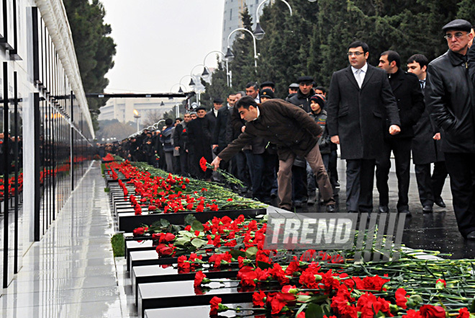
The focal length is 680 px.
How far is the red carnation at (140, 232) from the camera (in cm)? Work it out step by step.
Edge pixels: (132, 233), (148, 230)
True size ≈ 13.9 cm
Size in pixels = √((148 − 132)² + (233 − 230)²) = 16 px
Distance from the camera = focal length × true size / size in pixels = 680 × 13.9 / 16 = 590.8 cm
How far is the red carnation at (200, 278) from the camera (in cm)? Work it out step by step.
Edge pixels: (199, 270), (199, 287)
True size ≈ 8.9 cm
Size in pixels = 287 − 270 = 17 px
Distance from the camera = focal length × true size / size in pixels = 680 × 8.9 / 17 = 356.0 cm
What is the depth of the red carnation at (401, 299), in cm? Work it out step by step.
Edge pixels: (401, 288), (403, 308)
True size ≈ 8.3 cm
Size in pixels = √((403 − 401)² + (308 − 288)²) = 20 px
Distance from the camera = focal length × true size / size in pixels = 680 × 8.3 / 20 = 282.2 cm
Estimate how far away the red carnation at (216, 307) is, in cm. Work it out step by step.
Edge pixels: (215, 296), (215, 316)
True size ≈ 9.0 cm
Size in pixels = 316 − 296 = 20 px
Distance from the camera = focal length × true size / size in pixels = 680 × 9.0 / 20 = 306.0 cm
